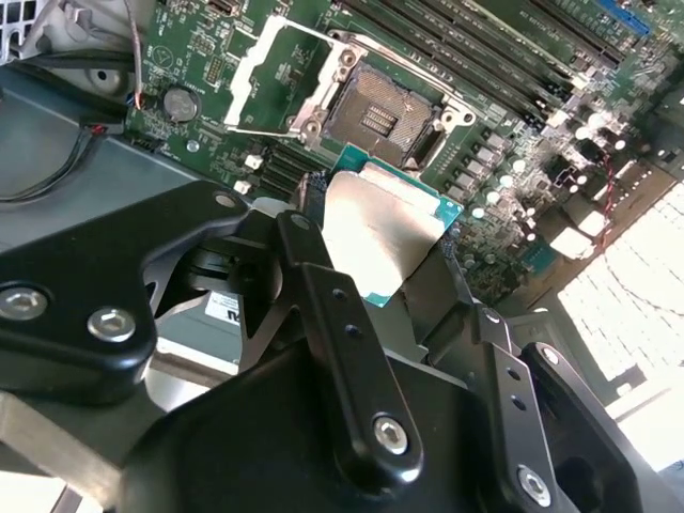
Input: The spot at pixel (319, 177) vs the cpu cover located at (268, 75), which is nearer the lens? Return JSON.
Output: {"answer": "spot at pixel (319, 177)"}
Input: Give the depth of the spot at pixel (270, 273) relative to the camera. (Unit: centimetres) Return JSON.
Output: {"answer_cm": 10.8}
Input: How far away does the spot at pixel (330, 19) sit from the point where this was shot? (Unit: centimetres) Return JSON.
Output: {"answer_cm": 23.3}
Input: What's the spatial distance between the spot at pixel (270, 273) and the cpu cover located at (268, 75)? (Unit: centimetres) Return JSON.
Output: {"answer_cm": 18.3}
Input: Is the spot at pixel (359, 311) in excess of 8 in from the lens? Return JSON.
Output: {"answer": false}
